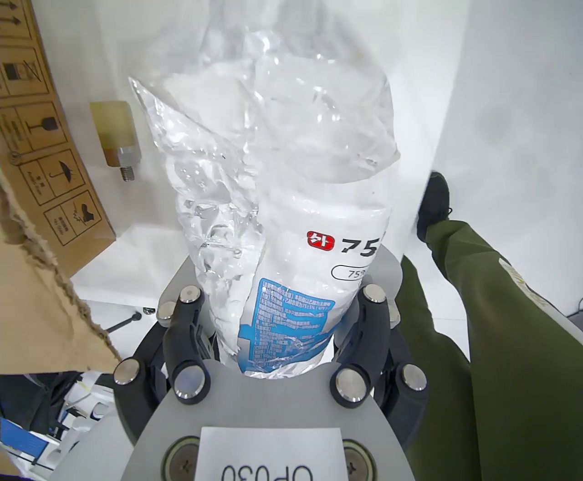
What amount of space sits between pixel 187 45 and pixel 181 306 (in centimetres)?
15.7

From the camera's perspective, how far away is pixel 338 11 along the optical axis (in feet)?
0.362

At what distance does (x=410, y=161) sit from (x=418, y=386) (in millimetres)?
140

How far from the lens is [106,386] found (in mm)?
1751

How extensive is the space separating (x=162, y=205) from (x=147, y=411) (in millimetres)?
178

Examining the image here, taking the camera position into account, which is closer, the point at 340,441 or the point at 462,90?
the point at 340,441

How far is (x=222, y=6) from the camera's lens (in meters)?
0.113

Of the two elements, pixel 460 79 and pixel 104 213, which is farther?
pixel 460 79

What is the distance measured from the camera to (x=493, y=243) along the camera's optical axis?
77.2 cm

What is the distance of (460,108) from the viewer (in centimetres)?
57.9

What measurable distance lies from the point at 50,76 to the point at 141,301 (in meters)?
0.260

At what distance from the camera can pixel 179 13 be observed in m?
0.124

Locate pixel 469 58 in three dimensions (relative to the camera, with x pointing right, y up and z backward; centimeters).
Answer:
(52.8, 48.6, -51.2)

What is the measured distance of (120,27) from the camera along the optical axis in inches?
5.17

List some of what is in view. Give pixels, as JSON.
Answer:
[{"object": "bagged bottle", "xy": [283, 182]}]

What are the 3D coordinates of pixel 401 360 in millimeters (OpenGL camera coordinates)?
(44, -42, -73)

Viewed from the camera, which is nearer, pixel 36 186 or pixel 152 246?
pixel 36 186

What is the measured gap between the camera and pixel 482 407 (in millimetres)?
318
